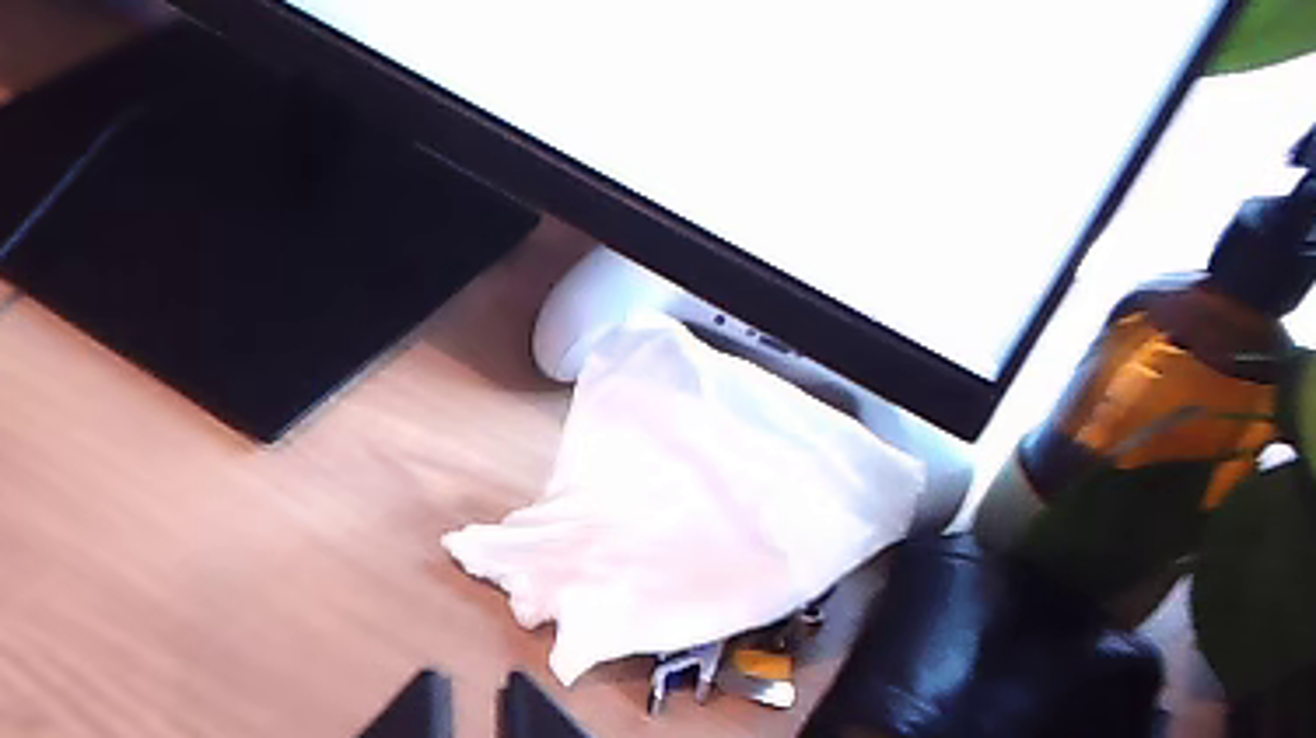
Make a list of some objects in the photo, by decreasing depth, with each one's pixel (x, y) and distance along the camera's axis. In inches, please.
- white game controller: [603, 288], 21.7 in
- white cloth: [694, 494], 19.0 in

